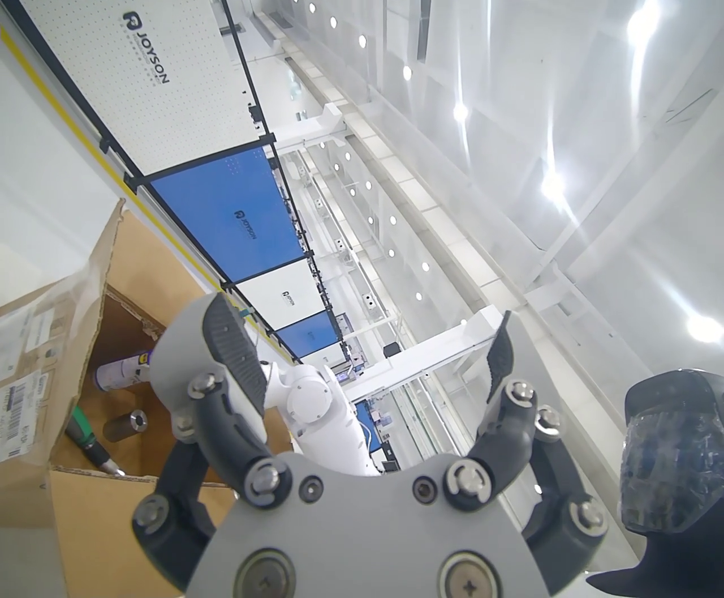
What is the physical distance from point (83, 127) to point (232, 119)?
3.158 ft

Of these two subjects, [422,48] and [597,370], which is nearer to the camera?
[597,370]

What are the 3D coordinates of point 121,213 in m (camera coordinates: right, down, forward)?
(-0.355, -0.122, 0.367)

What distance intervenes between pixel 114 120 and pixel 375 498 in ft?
8.896

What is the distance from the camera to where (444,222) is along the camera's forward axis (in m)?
6.922

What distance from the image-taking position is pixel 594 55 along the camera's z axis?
3.217 metres

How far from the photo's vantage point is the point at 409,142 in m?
7.192

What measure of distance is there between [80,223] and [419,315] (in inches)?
297.62

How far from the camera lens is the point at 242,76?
1.828 meters

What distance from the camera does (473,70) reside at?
193.93 inches

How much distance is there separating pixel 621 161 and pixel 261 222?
4851 millimetres

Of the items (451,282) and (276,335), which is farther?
(451,282)

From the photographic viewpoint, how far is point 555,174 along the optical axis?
4.427m

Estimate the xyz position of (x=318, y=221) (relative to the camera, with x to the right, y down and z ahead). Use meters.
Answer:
(-1.554, -2.394, 8.289)

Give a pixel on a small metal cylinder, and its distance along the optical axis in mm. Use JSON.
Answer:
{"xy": [125, 426], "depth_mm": 410}

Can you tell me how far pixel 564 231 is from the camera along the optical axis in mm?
4627

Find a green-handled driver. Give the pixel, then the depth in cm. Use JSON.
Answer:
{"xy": [85, 434], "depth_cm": 35.5}

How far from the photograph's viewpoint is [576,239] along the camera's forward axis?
4.567m

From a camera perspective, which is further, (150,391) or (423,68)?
(423,68)
